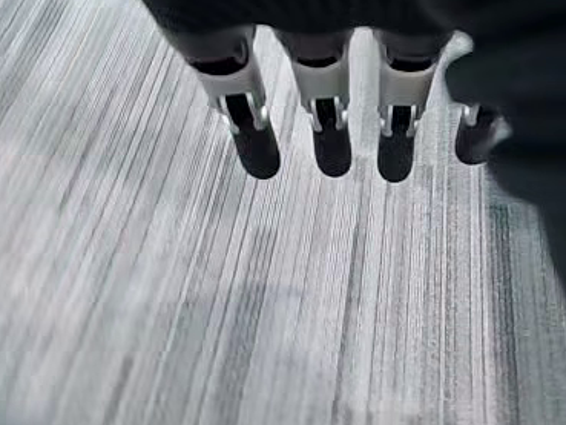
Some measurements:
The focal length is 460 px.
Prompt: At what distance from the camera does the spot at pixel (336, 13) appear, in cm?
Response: around 8.7 centimeters

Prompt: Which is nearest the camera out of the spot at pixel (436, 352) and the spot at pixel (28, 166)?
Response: the spot at pixel (436, 352)

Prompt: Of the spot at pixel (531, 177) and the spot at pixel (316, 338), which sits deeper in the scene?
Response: the spot at pixel (316, 338)

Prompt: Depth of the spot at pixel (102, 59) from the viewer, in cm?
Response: around 76.7 centimeters

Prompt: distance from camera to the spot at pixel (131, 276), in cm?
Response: around 61.4 centimeters

